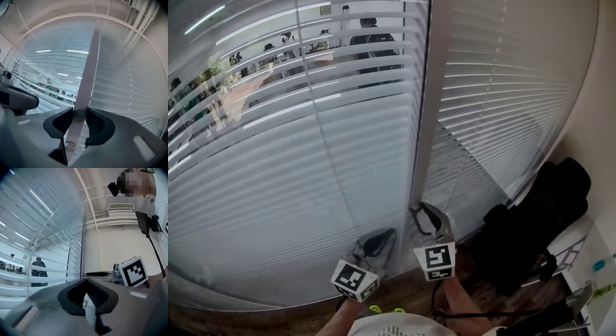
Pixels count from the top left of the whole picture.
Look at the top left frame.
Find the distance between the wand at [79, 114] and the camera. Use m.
0.097 meters
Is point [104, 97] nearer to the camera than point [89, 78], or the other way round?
point [89, 78]
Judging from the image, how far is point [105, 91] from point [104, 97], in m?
0.020 meters
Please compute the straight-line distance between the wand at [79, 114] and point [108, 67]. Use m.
0.181 meters
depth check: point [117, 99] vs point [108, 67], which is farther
point [108, 67]
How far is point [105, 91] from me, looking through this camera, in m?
0.152 meters
